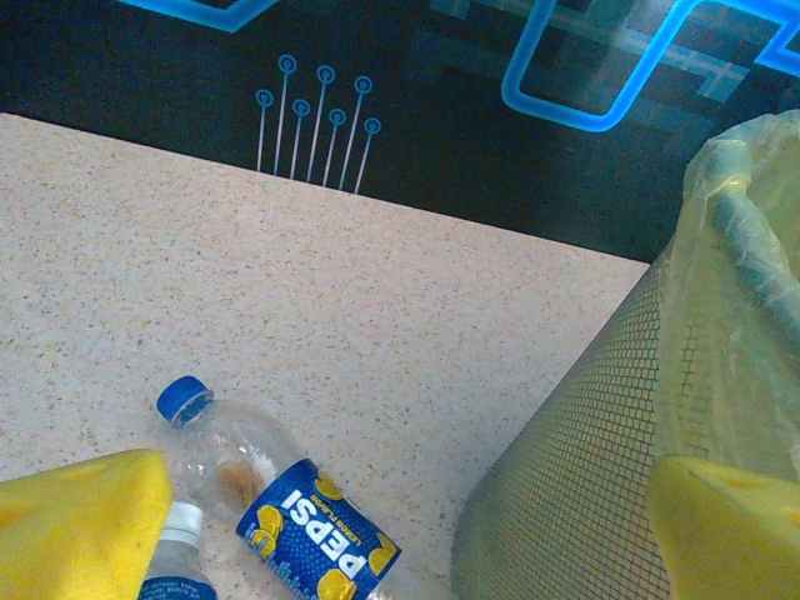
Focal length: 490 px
How far above or below the gripper's pointing line is the blue label located at (329, 553) in the wrist camera image? Reply in plain English.

Just 159 millimetres down.

Is the blue-capped Pepsi bottle located at (248, 475) sitting left or right of the fingertips? Reply in plain English.

Left, judging by the image.

How much approach distance remains between the fingertips and the blue label located at (329, 553)? Reply in plain English.

96 millimetres forward.

I need to line up with the blue label located at (329, 553). How far sideways? Reply in plain English.

40 millimetres to the left, approximately.

